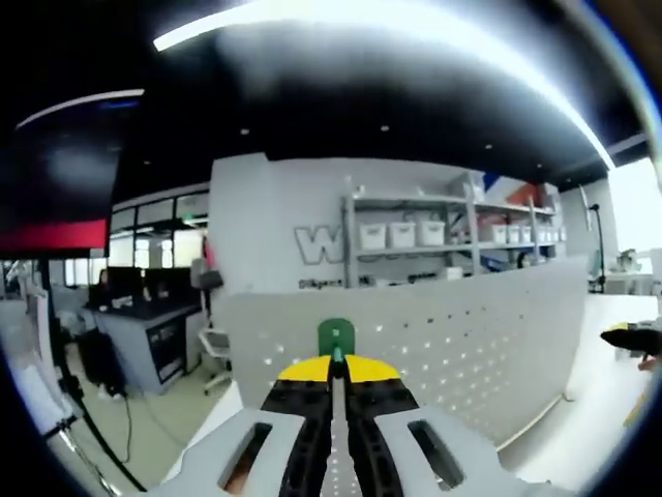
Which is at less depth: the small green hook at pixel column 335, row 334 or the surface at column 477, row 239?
the small green hook at pixel column 335, row 334
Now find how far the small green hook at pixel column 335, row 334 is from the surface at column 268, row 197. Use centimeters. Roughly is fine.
approx. 264 centimetres
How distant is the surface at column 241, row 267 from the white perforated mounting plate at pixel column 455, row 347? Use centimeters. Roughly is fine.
approx. 255 centimetres
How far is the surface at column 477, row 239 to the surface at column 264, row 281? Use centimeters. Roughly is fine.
approx. 259 centimetres
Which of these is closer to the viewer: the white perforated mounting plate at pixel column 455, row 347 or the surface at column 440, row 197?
the white perforated mounting plate at pixel column 455, row 347
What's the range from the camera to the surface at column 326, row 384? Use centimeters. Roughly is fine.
approx. 7 centimetres
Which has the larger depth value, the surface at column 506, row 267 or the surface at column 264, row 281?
the surface at column 506, row 267
